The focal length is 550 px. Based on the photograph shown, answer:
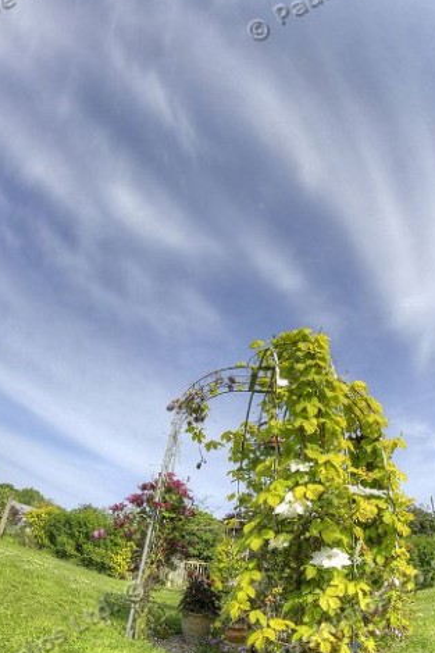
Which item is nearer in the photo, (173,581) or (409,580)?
(409,580)

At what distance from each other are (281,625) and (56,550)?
59.0 ft

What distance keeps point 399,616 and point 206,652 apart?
2634 millimetres

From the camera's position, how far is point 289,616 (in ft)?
17.0

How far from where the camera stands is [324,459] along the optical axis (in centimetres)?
515

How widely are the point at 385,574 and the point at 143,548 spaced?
316cm

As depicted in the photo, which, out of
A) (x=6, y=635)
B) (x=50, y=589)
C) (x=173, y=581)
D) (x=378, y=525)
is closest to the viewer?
(x=6, y=635)

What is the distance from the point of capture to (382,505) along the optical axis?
5.86 m

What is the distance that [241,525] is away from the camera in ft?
24.7

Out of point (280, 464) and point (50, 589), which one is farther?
point (50, 589)

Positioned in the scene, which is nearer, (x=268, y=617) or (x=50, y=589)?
(x=268, y=617)

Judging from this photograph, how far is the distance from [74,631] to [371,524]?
3.31 meters

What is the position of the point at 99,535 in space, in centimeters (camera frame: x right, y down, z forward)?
(-203, 360, 939)

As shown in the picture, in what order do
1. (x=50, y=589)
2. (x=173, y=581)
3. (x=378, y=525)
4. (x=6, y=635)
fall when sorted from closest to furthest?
(x=6, y=635) → (x=378, y=525) → (x=50, y=589) → (x=173, y=581)

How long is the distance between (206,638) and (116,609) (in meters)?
1.41

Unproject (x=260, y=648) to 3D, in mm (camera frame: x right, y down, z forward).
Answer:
(363, 2749, 4752)

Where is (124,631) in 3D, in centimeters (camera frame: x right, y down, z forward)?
(-115, 376, 678)

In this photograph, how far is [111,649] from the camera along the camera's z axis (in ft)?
17.6

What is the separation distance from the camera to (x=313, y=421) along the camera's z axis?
540 centimetres

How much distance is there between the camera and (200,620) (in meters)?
7.76

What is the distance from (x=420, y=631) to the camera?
705 cm

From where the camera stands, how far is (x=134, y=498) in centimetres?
785

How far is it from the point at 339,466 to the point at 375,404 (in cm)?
134
